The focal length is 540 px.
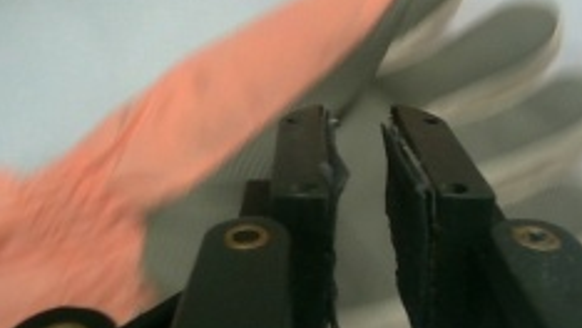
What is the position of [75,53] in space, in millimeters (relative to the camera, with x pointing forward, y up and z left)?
(238, 49, 94)

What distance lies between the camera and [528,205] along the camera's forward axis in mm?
168

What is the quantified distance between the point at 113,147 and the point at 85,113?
0.095 ft

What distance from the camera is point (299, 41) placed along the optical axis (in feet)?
0.688

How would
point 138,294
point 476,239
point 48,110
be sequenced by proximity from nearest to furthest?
point 476,239 → point 138,294 → point 48,110

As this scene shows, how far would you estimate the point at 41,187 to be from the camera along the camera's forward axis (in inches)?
7.92

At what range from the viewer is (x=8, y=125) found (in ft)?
0.735

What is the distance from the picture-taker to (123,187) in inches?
7.70

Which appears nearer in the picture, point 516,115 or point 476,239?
point 476,239

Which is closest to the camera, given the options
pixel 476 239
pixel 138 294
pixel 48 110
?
pixel 476 239

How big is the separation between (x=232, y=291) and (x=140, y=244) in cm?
13.1

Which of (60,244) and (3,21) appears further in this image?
(3,21)

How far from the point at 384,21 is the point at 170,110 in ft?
0.289

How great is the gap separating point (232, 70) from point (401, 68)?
6.5 cm

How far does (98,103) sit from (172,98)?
35mm

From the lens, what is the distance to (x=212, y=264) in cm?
6.8

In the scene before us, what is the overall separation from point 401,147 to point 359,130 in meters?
0.100

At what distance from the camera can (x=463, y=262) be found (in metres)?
0.076

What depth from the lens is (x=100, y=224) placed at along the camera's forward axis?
0.629 feet

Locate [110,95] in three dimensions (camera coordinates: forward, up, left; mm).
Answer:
(223, 28, 74)

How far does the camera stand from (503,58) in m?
0.188

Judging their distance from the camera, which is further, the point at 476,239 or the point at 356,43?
the point at 356,43

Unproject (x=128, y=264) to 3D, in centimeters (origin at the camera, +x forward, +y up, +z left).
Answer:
(18.2, -3.3, 5.3)
